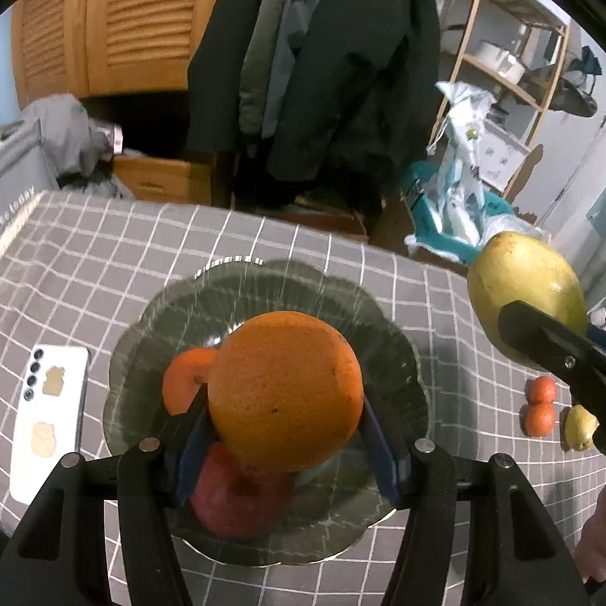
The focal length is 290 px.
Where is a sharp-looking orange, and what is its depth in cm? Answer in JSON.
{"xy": [285, 377], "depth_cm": 8.5}
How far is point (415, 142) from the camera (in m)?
0.444
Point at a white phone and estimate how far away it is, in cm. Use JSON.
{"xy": [52, 390], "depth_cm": 18.9}
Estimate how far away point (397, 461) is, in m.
0.069
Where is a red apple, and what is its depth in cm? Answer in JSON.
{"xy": [236, 499], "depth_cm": 13.7}
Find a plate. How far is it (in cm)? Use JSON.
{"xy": [337, 501], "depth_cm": 19.3}
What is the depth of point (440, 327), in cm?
27.6
